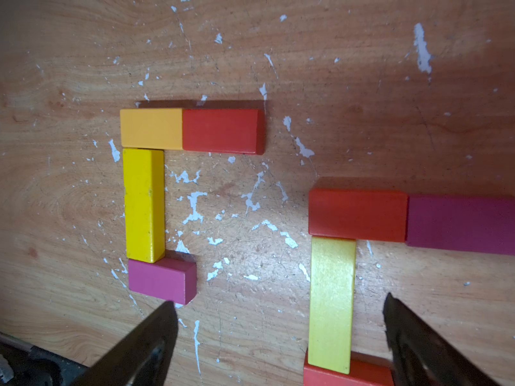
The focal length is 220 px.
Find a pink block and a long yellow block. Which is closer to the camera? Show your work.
Pink block: pixel (166, 279), depth ~ 18.3 cm
Long yellow block: pixel (333, 252), depth ~ 14.4 cm
Depths: 14.4 < 18.3
Answer: long yellow block
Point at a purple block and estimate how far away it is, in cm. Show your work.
Position in the image: (453, 223)
Edge pixels: (469, 251), (474, 197)
Span in pixels = sqrt((474 - 469)**2 + (251 - 197)**2) = 54 px
Physical span ~ 2.9 cm
Distance = focal length * physical span / span in pixels = 220 * 2.9 / 54 = 11.8 cm
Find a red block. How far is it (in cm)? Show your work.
Position in the image: (220, 130)
Edge pixels: (183, 130), (265, 131)
Span in pixels = sqrt((265 - 183)**2 + (131 - 130)**2) = 82 px
Physical span ~ 6.2 cm
Distance = focal length * physical span / span in pixels = 220 * 6.2 / 82 = 16.6 cm
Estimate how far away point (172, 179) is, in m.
0.190
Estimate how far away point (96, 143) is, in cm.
20.9
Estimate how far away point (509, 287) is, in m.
0.131
